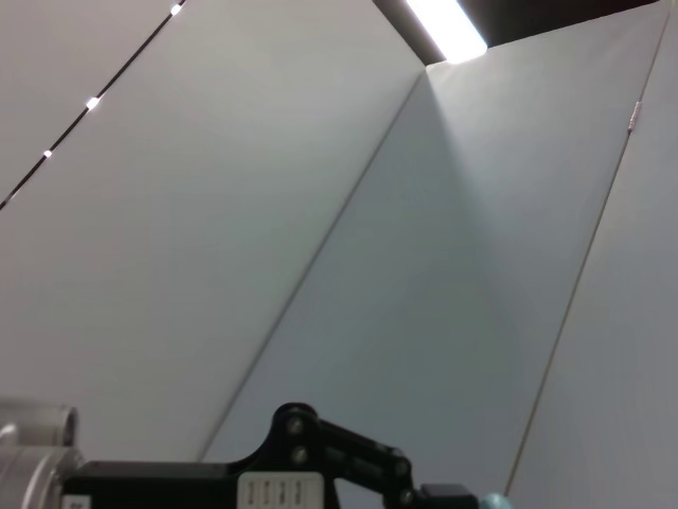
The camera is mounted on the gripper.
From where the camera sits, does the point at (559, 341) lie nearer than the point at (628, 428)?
no
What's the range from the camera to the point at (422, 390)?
approx. 638 millimetres
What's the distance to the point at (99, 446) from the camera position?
approx. 729 millimetres
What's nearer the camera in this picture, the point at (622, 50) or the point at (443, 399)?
the point at (443, 399)
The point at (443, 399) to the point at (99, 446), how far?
approx. 396 millimetres
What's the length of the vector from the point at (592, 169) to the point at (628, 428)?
approx. 298 millimetres
